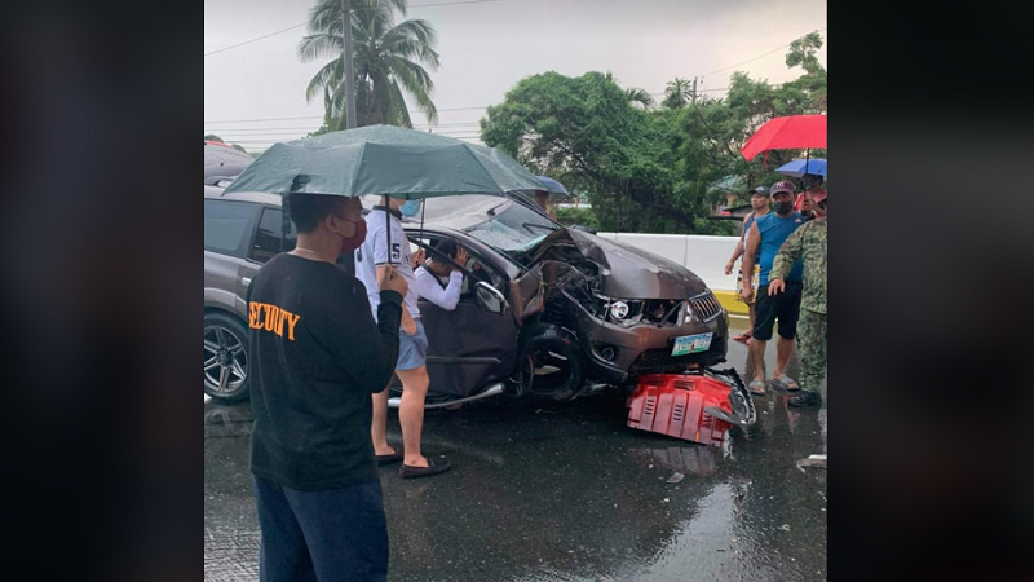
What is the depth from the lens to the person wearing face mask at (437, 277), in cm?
385.4
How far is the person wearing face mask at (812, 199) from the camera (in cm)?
450.8
